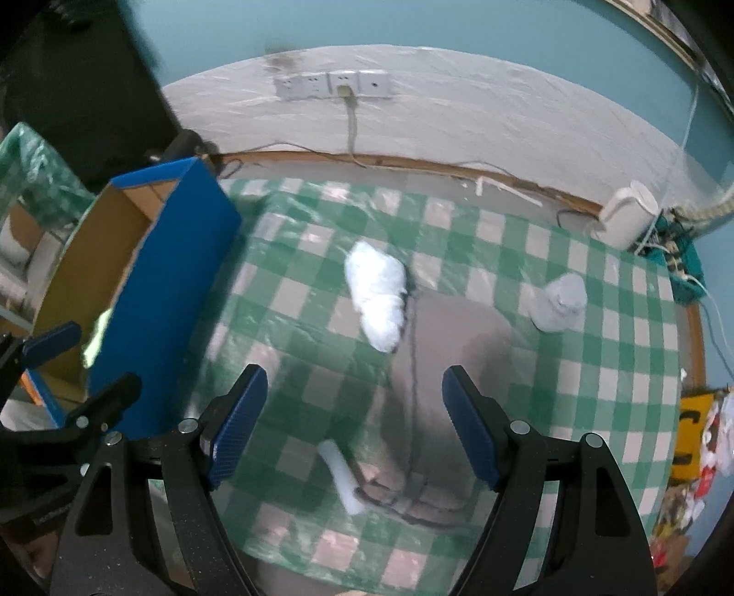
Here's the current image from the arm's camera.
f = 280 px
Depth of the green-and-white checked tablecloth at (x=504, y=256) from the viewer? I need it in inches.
10.8 in.
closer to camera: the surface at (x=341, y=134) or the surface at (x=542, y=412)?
The surface at (x=542, y=412).
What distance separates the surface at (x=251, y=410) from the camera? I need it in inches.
3.6 in.
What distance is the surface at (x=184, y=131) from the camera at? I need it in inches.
31.2 in.
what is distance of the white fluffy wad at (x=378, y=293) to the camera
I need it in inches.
9.2 in.
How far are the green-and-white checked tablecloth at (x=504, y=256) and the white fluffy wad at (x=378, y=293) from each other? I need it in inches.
6.0 in.
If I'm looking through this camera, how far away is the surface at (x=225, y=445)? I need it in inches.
2.8 in.
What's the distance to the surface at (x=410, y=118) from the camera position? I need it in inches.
26.9 in.
